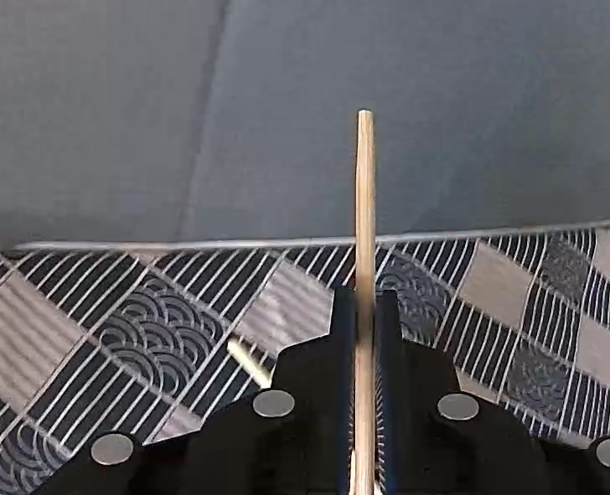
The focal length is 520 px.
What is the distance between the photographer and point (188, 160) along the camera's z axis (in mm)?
307

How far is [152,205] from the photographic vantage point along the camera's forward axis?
34.3 centimetres

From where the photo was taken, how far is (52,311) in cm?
33.9

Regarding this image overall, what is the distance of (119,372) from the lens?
1.104 ft

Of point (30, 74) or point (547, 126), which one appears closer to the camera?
point (30, 74)

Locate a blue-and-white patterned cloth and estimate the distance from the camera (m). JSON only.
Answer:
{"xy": [44, 353], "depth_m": 0.322}

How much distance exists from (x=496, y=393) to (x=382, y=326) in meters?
0.38

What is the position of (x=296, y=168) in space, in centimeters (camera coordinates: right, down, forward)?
(-0.6, -5.2, 33.9)

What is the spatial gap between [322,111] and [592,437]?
1.329 ft

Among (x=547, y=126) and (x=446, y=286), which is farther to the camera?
(x=446, y=286)

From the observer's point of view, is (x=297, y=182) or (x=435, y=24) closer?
(x=435, y=24)

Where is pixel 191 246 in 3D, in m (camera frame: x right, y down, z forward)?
(-0.089, 0.001, 0.401)

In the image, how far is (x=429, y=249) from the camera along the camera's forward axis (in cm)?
48.4

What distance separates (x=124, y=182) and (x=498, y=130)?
0.856ft

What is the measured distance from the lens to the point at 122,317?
1.174ft

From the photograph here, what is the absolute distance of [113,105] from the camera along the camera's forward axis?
25.3 cm

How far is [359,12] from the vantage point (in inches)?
9.17

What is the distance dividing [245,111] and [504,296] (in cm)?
33.7
